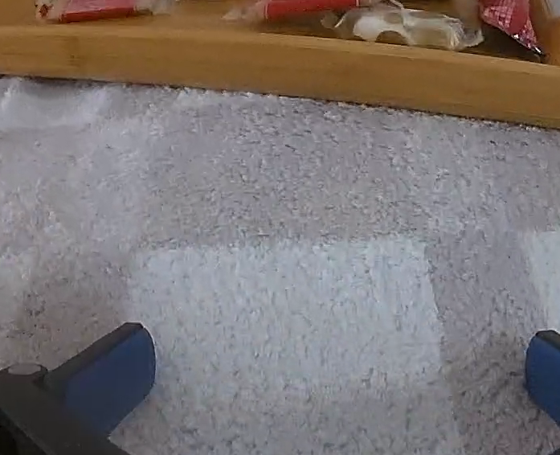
Is the point at (329, 187) nearer to the camera than the point at (440, 411), or the other way round?
Answer:
point at (440, 411)
Is the point at (304, 294) nearer to the camera than the point at (71, 192), or the other way round?
Answer:
point at (304, 294)
Is the point at (51, 230) nearer to the camera than the point at (171, 79), or the other way round?
Answer:
point at (51, 230)
